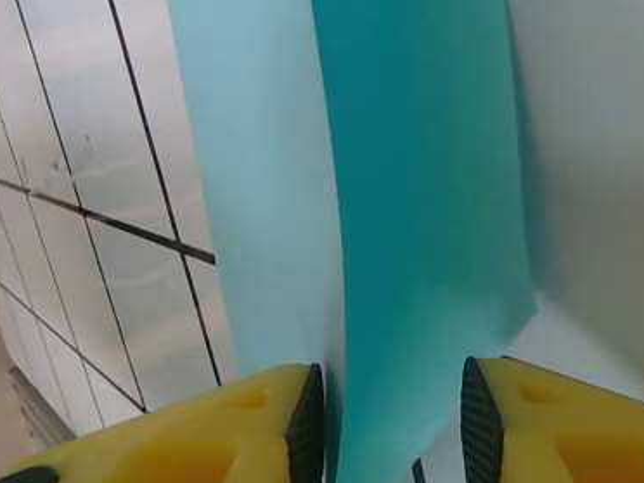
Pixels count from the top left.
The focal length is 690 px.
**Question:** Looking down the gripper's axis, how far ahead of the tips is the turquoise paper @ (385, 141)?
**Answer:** 0.9 centimetres

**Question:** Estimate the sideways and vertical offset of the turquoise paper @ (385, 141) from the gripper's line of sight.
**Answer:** 0.1 centimetres to the left, 3.5 centimetres up

